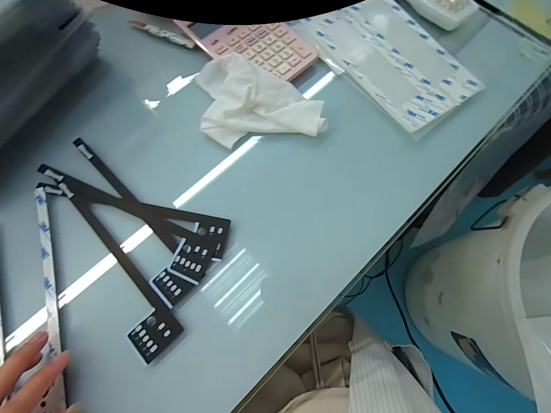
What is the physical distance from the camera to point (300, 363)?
344 millimetres

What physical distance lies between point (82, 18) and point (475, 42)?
493 mm

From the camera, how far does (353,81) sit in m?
0.334

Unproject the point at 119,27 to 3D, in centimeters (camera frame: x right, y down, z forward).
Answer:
(-21.6, -24.8, 36.5)

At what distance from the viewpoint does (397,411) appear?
25.1cm

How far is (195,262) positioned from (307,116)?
0.206 meters

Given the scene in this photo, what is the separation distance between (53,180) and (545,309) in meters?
1.179

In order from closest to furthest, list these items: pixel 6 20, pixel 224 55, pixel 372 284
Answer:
pixel 6 20 → pixel 224 55 → pixel 372 284

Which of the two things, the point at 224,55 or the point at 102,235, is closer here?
the point at 102,235

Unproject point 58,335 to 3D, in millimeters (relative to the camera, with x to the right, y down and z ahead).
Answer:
(-204, 121, 247)

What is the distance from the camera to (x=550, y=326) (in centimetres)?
50.1

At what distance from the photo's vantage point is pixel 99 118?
1.220 ft

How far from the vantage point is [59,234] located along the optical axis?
0.282m

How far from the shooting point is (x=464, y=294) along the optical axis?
64.4 centimetres

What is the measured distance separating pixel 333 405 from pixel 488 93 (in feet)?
1.392

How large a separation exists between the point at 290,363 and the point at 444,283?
0.573 meters

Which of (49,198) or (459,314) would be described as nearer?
(49,198)

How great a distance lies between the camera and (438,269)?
767 millimetres

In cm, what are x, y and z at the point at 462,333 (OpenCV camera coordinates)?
(45.9, 31.1, 64.8)

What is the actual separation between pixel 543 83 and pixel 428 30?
0.529 feet

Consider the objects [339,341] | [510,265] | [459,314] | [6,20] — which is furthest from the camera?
[459,314]

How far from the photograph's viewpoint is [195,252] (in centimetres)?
27.2

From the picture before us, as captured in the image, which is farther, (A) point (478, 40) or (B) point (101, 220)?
(A) point (478, 40)
